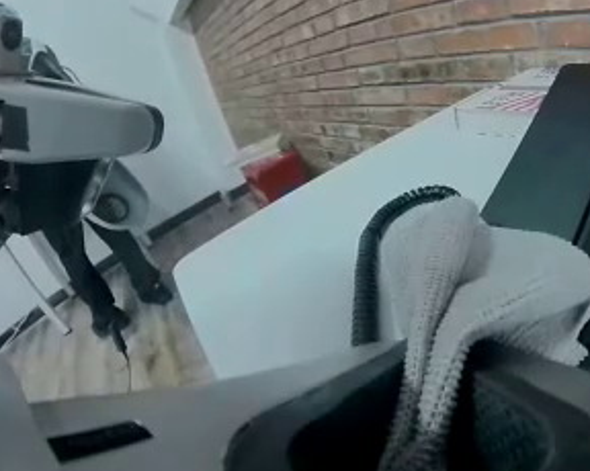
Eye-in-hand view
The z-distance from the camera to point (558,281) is 3.0 inches.
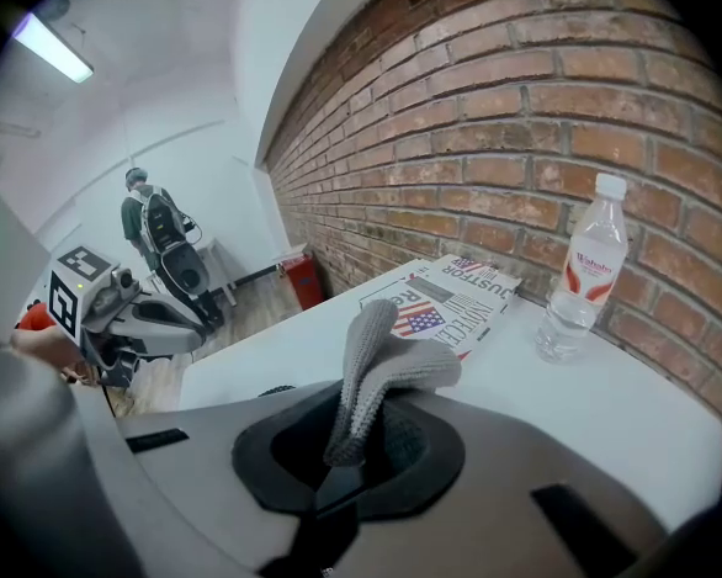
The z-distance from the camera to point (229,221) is 81.8 inches.
